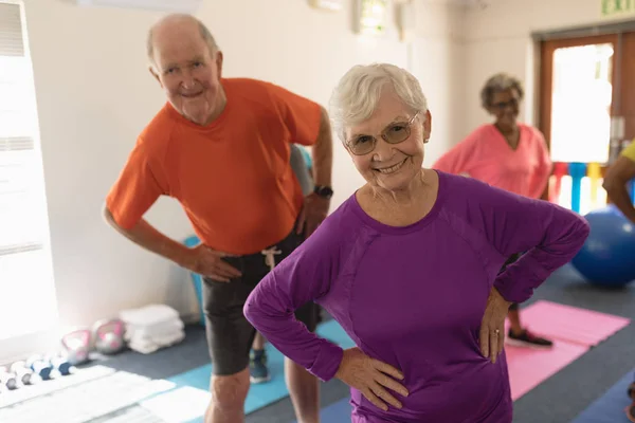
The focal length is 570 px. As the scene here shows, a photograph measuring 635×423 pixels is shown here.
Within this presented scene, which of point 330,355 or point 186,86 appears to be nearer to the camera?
point 330,355

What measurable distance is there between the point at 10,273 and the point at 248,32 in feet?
7.47

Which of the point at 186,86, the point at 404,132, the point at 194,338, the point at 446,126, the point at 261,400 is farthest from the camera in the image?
the point at 446,126

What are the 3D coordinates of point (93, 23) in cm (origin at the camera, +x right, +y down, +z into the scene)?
(-134, -112, 341)

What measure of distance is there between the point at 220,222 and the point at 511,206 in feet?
3.28

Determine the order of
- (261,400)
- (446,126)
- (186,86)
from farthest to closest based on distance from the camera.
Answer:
(446,126)
(261,400)
(186,86)

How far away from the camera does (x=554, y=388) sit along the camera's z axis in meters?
2.86

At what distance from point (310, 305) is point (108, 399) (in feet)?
4.98

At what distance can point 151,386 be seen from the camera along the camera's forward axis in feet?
10.0

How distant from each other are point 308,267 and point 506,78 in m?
2.40

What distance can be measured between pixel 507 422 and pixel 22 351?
9.83ft

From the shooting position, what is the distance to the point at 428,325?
1.16m

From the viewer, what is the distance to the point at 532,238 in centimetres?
122

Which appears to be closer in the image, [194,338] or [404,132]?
[404,132]

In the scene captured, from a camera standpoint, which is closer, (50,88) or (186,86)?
(186,86)

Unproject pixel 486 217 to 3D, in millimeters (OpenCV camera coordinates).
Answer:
(351, 12, 1188)

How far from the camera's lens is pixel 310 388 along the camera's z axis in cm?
212

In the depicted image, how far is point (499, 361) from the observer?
1.30 meters

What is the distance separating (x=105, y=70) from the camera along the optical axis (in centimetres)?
350

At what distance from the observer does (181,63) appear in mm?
1730

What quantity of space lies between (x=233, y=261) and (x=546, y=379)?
75.9 inches

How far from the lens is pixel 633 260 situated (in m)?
4.15

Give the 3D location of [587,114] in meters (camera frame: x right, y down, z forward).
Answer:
(2.68, -0.96, 5.67)
